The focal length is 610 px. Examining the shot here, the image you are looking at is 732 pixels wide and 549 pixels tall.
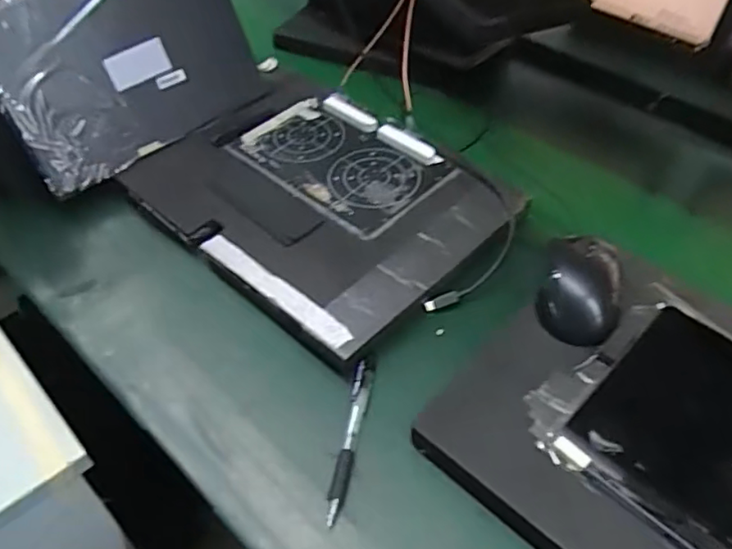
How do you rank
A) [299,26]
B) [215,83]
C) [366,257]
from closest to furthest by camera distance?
[366,257], [215,83], [299,26]

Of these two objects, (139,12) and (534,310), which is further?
(139,12)

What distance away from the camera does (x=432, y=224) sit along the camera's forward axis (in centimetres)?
55.9

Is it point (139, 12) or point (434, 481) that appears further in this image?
point (139, 12)

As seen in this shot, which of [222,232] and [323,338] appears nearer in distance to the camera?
[323,338]

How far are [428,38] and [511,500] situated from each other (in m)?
0.517

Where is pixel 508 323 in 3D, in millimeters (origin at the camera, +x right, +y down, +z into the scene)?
(118, 40, 504)

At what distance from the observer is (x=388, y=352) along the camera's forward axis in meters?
0.488

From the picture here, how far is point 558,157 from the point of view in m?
0.692

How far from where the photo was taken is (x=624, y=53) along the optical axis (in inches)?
34.53

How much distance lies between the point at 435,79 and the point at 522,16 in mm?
184

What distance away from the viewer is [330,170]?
600 mm

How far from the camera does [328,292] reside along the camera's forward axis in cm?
50.5

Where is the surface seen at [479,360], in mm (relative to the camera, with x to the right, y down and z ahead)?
(91, 69, 489)

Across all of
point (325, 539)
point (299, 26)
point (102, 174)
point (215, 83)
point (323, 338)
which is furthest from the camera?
point (299, 26)

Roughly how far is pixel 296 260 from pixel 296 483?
19.0 cm

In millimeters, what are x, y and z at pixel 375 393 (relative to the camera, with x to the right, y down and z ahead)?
(7, 92, 469)

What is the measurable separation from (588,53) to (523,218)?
0.417m

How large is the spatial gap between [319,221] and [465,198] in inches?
5.61

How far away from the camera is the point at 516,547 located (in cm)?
39.9

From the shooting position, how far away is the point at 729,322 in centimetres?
50.3

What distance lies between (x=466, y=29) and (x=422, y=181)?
0.216 metres

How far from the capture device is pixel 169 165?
1.967 feet
